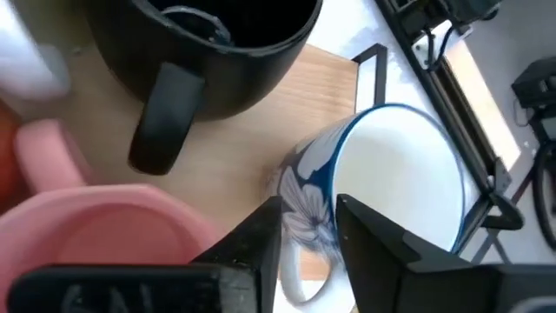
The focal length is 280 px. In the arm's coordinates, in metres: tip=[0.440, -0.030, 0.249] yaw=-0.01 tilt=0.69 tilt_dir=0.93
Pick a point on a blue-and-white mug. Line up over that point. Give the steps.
Blue-and-white mug: at (392, 188)
Going straight down, the gripper lands at: (229, 207)
Error right in the picture ≈ 0.072 m
Error up in the picture ≈ 0.011 m
Picture right, in the arm's axes = (cos(yaw), sin(yaw)) = (cos(-0.01), sin(-0.01)) = (1.000, -0.010)
Picture up, in the arm's axes = (-sin(yaw), cos(yaw)) = (0.010, 1.000)
Move = error right * picture right + error up * picture up = 0.072 * (1.000, -0.010) + 0.011 * (0.010, 1.000) = (0.072, 0.010) m
Target = tip + move = (0.440, -0.030) + (0.072, 0.010) = (0.512, -0.020) m
Length of the move = sqrt(0.072^2 + 0.010^2) = 0.073 m
Lined up already (within 0.02 m)? 0.073 >= 0.02, so no
